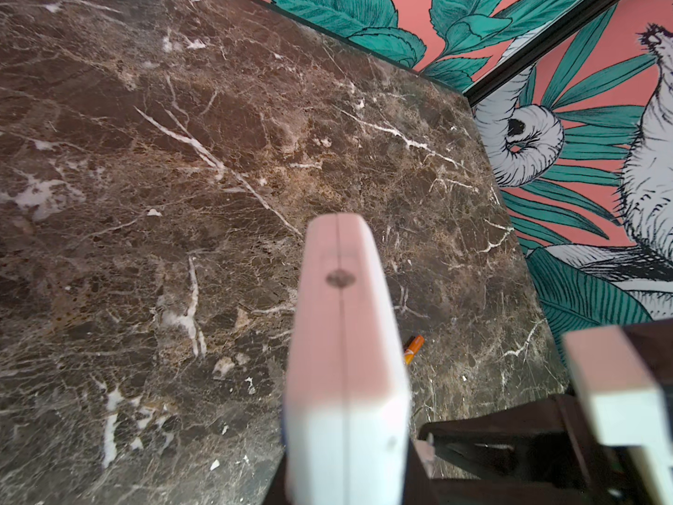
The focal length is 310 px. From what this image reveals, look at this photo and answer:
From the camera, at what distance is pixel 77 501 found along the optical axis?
0.603 feet

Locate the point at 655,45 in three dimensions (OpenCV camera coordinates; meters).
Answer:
(0.544, -0.329, 0.502)

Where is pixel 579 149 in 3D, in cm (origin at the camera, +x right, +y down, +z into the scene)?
(48.2, -19.2, 59.8)

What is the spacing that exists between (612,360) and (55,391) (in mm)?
277

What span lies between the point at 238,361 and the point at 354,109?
0.34 meters

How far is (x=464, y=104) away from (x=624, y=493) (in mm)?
683

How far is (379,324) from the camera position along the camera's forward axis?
0.195 feet

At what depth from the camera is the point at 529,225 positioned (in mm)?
680

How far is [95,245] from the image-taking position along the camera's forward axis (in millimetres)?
219

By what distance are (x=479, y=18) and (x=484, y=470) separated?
679mm

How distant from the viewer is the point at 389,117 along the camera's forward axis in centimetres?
47.8

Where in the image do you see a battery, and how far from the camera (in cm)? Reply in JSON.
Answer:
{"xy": [414, 348], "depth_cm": 35.9}

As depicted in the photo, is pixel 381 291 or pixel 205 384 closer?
pixel 381 291

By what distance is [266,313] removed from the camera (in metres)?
0.28

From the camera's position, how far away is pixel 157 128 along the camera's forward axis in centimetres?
26.5

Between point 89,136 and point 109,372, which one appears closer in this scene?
point 109,372

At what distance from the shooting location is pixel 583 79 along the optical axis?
58.3 cm

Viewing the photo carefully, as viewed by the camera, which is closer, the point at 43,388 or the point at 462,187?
the point at 43,388
